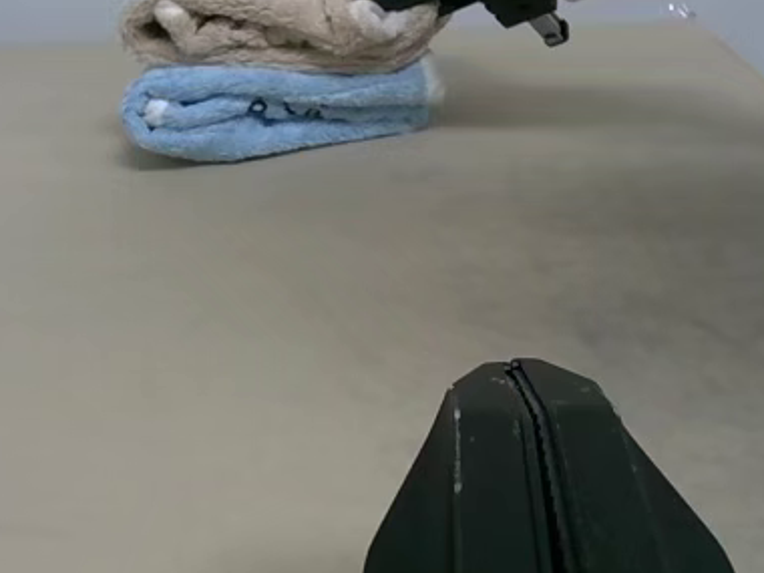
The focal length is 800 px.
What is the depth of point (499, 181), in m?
0.320
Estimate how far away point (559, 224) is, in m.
0.290
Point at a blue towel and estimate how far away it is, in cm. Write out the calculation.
Pixel: (202, 113)
Edge pixels: (123, 116), (429, 107)
Apparent span = sqrt((429 - 123)^2 + (116 - 107)^2) = 306 px
Actual span ≈ 14.0 cm
Depth = focal length * actual span / apparent span = 800 * 14.0 / 306 = 36.6 cm
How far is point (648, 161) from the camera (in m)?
0.328
